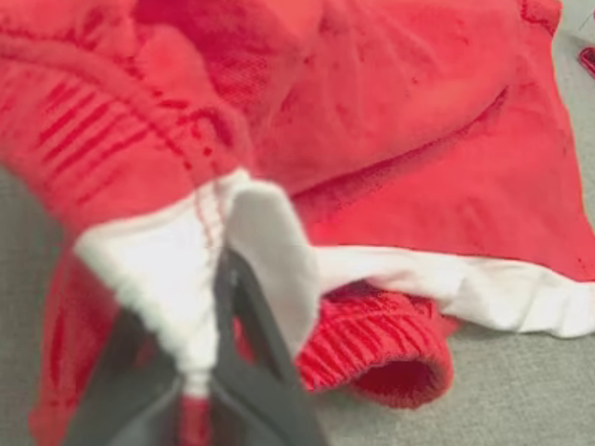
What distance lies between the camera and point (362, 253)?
0.692ft

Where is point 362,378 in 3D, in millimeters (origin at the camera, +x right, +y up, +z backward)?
(17, -41, -194)

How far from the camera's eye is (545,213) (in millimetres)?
287

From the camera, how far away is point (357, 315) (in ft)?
0.633

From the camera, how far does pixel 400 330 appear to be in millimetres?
194

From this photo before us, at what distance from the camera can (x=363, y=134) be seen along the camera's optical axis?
0.676 ft

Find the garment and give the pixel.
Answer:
(351, 66)

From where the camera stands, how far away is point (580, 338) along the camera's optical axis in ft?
0.899

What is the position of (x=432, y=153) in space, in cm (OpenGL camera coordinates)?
(4.3, 2.2, -24.7)

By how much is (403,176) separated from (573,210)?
10.1 cm

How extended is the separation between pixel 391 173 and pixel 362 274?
0.042 meters

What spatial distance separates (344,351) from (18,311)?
7.9cm

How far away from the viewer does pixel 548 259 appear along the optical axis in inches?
11.05

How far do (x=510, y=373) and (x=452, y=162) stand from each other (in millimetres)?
71

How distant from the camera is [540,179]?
28.6 cm
